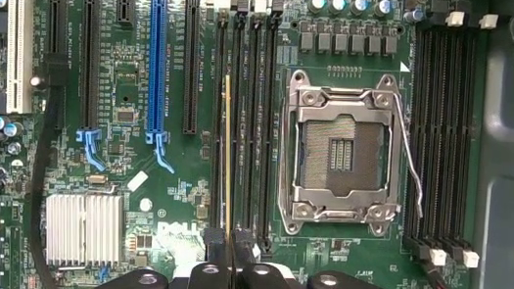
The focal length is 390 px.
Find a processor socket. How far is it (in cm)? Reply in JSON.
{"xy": [339, 133], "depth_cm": 23.9}
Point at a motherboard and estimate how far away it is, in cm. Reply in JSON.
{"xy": [217, 40], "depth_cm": 23.5}
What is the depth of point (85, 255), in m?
0.236
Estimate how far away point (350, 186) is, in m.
0.241
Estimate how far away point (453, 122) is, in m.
0.240
